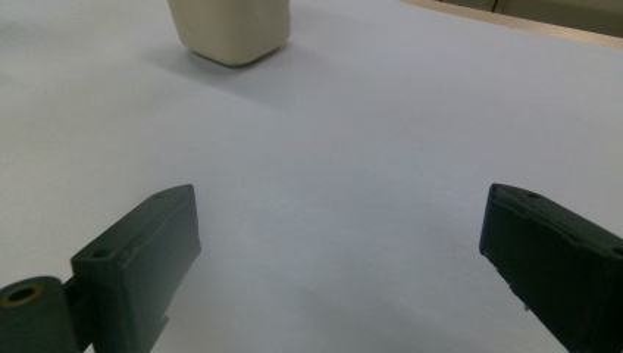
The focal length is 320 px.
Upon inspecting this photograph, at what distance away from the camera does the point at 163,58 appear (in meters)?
0.277

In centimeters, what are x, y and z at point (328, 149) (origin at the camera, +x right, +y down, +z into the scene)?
(1.1, -1.6, 19.6)

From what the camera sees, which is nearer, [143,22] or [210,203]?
[210,203]

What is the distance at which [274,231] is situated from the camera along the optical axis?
155 mm

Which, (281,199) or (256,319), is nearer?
(256,319)

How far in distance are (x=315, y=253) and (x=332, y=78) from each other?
157 millimetres

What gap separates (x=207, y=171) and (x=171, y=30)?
0.700 ft

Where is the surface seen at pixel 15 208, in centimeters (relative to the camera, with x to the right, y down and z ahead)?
(-15.2, 1.7, 16.3)

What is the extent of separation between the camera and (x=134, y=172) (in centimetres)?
18.1

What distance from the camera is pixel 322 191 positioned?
0.172 m

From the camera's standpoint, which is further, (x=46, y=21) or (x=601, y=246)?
(x=46, y=21)

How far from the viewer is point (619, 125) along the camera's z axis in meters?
0.217

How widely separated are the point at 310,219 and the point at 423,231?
5.6 cm

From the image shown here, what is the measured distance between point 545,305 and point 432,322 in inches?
2.42

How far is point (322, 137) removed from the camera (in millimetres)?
204

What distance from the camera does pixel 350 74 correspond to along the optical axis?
0.260m

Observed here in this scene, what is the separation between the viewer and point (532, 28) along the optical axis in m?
0.384

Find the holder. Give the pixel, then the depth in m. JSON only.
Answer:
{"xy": [229, 30], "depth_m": 0.238}
